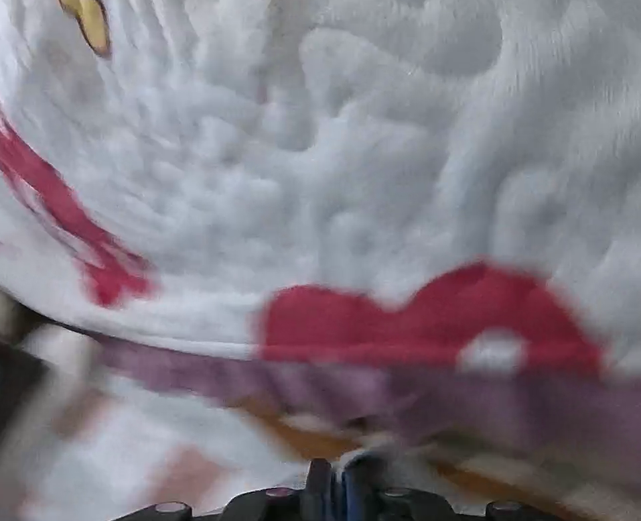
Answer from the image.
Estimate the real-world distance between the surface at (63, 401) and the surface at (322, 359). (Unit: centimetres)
36.5 centimetres
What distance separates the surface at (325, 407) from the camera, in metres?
The surface at (325, 407) sits about 0.265 metres away.
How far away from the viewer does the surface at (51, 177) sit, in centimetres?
That's 34.0 centimetres.
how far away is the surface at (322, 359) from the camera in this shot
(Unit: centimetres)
I'd say 22.5 centimetres.
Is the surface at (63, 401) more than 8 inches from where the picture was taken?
yes
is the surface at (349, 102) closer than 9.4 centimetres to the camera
no
